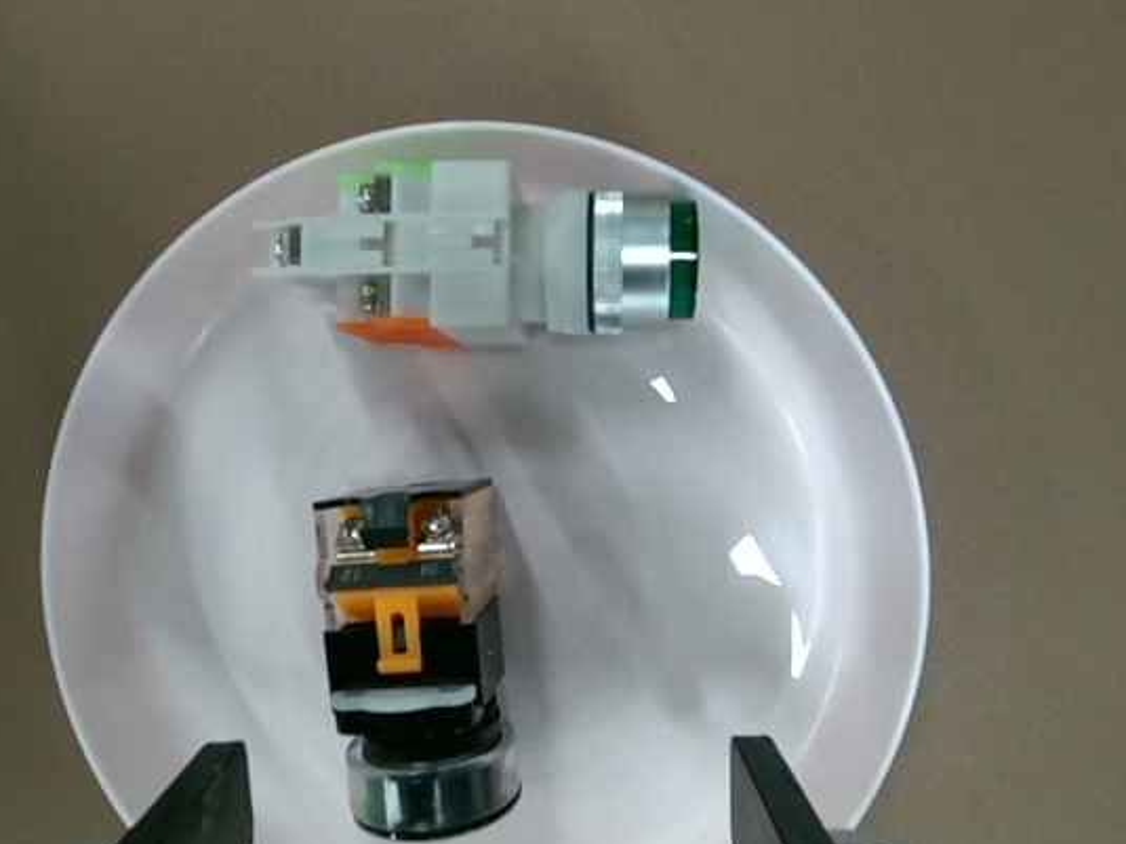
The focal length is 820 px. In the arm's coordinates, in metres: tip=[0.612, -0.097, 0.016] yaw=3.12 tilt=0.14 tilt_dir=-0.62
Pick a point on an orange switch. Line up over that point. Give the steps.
Orange switch: pixel (407, 640)
Where the gripper would land: (490, 752)
Offset right in the image ≈ -0.013 m
Offset up in the image ≈ 0.026 m
Image right, in the arm's axes = (cos(yaw), sin(yaw)) = (cos(3.12), sin(3.12)) = (-1.000, 0.022)
Image up, in the arm's axes = (-sin(yaw), cos(yaw)) = (-0.022, -1.000)
Move = offset right * image right + offset up * image up = -0.013 * (-1.000, 0.022) + 0.026 * (-0.022, -1.000) = (0.012, -0.026) m
Target = tip + move = (0.612, -0.097) + (0.012, -0.026) = (0.624, -0.123) m
Distance to move = sqrt(0.012^2 + (-0.026)^2) = 0.029 m
Lined up before the move (within 0.02 m)? 0.029 >= 0.02, so no
